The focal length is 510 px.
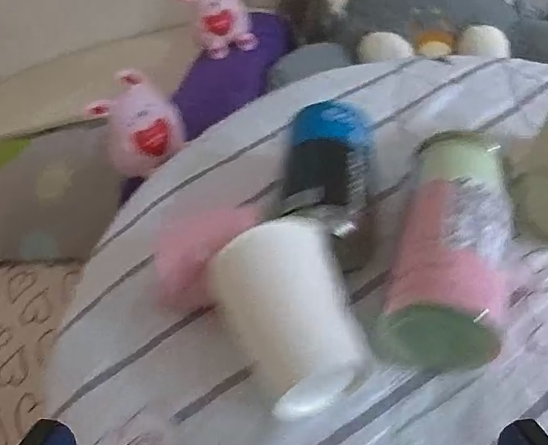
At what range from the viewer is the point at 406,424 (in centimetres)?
23.3

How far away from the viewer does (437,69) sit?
1.447ft

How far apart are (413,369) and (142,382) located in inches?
6.24

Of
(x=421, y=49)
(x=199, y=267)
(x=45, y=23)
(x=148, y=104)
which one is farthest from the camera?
(x=45, y=23)

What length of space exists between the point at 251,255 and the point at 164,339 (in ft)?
0.313

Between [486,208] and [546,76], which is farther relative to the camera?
[546,76]

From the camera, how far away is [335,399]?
243 millimetres

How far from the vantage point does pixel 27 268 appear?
3.465 feet

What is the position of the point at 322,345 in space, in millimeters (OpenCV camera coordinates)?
(22, 55, 225)

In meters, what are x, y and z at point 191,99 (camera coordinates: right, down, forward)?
(-0.132, -0.199, 0.794)

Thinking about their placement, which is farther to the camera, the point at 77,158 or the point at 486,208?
the point at 77,158

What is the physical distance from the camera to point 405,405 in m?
0.240

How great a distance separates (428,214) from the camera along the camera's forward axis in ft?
0.824

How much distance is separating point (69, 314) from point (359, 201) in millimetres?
227

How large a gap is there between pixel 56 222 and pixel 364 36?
0.716 metres

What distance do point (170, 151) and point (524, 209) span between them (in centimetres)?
47.7

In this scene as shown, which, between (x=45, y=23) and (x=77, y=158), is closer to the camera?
(x=77, y=158)

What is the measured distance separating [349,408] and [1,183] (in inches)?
43.89

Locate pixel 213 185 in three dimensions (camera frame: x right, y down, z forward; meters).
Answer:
(-0.048, -0.030, 0.401)

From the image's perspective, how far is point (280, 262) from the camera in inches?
9.84

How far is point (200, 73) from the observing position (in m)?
0.848

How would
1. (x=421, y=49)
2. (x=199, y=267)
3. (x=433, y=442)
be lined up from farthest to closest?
(x=421, y=49)
(x=199, y=267)
(x=433, y=442)

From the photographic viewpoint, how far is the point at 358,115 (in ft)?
1.100
